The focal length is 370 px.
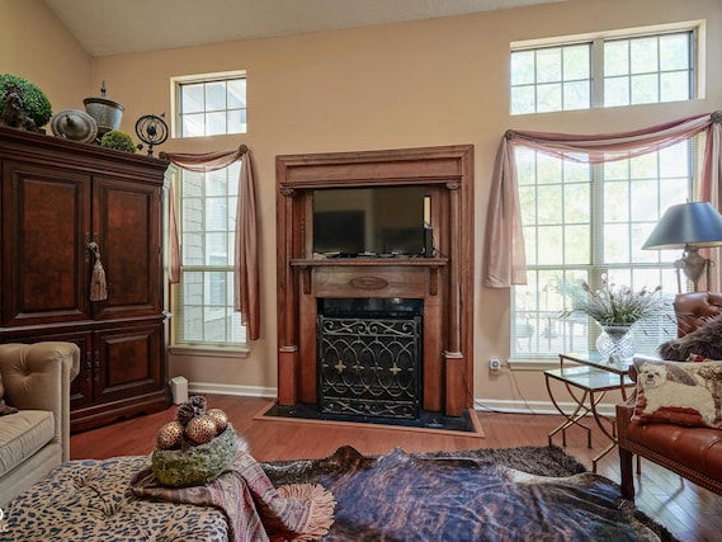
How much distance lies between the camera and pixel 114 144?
117 inches

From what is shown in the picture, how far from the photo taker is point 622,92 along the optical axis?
10.3ft

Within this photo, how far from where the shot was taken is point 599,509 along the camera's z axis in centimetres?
183

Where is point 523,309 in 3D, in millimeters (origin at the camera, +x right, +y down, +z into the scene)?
(1443, 337, 3269)

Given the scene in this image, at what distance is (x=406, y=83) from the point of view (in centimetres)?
329

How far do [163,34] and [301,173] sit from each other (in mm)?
2001

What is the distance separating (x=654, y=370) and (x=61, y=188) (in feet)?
13.0

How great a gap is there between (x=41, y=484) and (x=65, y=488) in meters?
0.12

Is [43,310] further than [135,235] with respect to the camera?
No

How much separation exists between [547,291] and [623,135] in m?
1.38

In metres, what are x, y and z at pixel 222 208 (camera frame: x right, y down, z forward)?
(-1.40, -0.63, 3.68)

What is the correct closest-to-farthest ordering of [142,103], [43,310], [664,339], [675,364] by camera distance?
[675,364] → [43,310] → [664,339] → [142,103]

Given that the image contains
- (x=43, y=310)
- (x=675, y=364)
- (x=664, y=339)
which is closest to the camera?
(x=675, y=364)

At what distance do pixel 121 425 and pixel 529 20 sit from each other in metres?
4.78

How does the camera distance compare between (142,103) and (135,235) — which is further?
(142,103)

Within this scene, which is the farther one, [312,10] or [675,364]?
[312,10]

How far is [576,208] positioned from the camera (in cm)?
318

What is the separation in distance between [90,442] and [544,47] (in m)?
4.84

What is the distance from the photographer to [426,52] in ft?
10.7

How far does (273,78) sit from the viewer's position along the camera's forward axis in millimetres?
3514

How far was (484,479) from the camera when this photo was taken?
6.90ft

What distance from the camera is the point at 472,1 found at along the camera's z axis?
312 cm

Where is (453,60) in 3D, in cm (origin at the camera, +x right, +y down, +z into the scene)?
(81, -186, 323)
